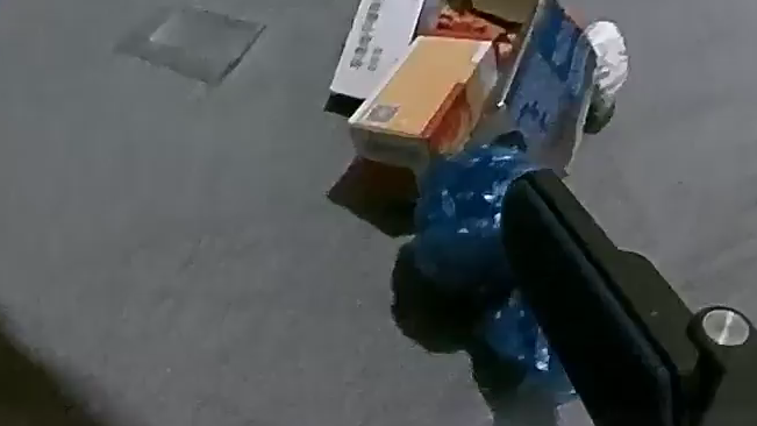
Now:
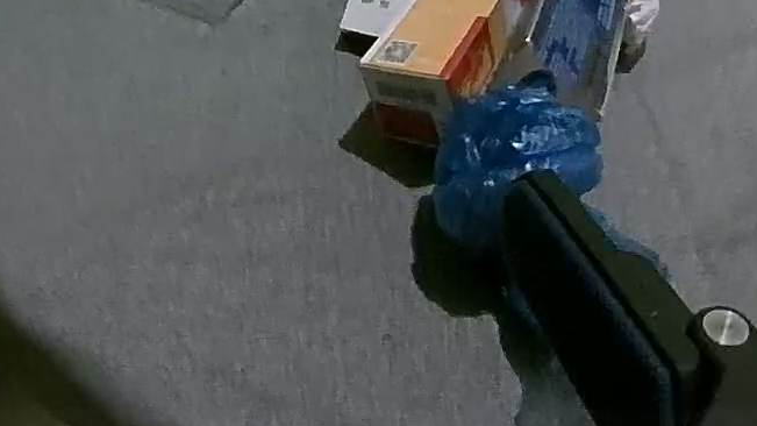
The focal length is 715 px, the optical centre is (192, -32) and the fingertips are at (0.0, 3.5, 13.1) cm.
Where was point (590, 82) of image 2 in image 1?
[558, 141]
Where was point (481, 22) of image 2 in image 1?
[460, 87]
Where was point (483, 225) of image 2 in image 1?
[458, 268]
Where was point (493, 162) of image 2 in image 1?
[467, 212]
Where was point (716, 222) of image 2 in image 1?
[677, 268]
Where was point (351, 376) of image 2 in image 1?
[332, 405]
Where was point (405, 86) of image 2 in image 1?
[389, 144]
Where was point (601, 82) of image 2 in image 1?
[569, 141]
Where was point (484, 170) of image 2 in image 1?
[458, 219]
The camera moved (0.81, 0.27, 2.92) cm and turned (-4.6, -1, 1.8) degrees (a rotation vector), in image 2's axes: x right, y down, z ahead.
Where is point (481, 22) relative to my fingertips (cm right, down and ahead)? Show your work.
Match in image 1: (460, 87)
Lens distortion: too large to triangulate
Depth ≈ 29.3 cm
Right of the camera ≈ 12.6 cm
Down from the camera ≈ 2.4 cm
Offset = (right, down, depth) - fingertips = (12.6, 2.4, 29.3) - (0.0, 3.5, 13.1) = (12.6, -1.1, 16.2) cm
Between the fingers? no
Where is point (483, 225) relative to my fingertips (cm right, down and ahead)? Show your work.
Match in image 1: (458, 268)
Lens distortion: too large to triangulate
Depth ≈ 23.7 cm
Right of the camera ≈ 10.8 cm
Down from the camera ≈ 9.5 cm
Offset = (right, down, depth) - fingertips = (10.8, 9.5, 23.7) - (0.0, 3.5, 13.1) = (10.8, 6.0, 10.6) cm
Between the fingers? no
